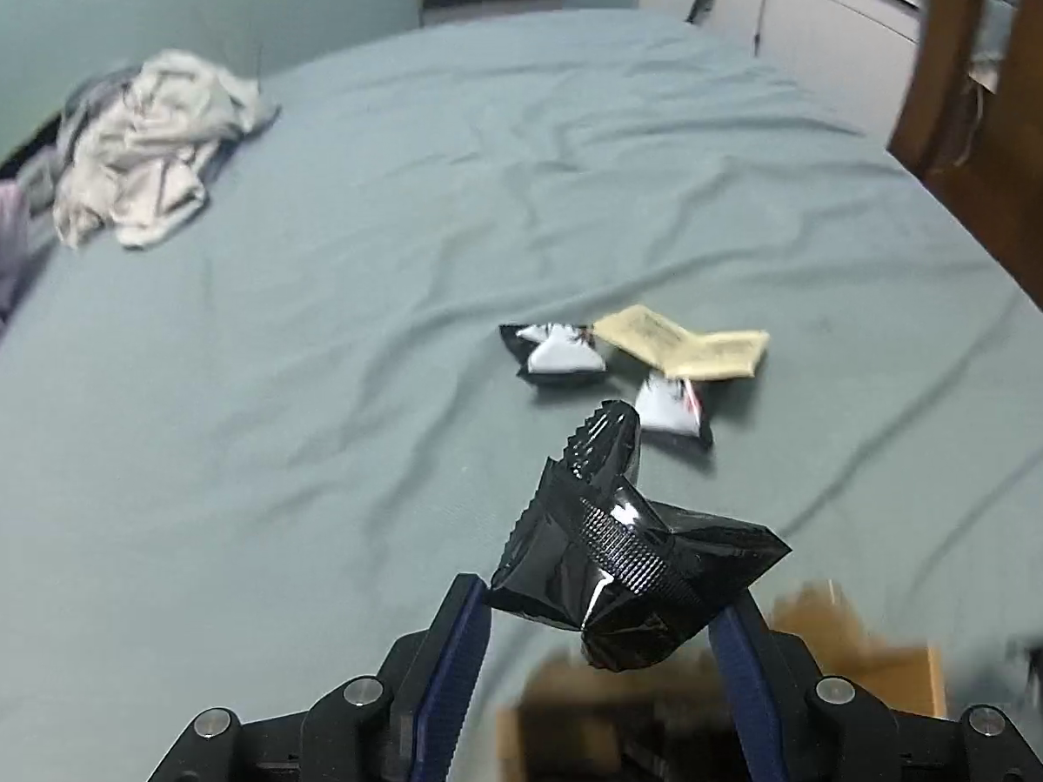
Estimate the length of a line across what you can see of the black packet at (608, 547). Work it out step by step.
True size ≈ 4.3 cm
Edge pixels: (538, 486), (700, 629)
Size in pixels = sqrt((700 - 538)^2 + (629 - 486)^2) = 216 px
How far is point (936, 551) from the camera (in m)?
0.276
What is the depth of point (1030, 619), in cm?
25.7
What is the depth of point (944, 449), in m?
0.312
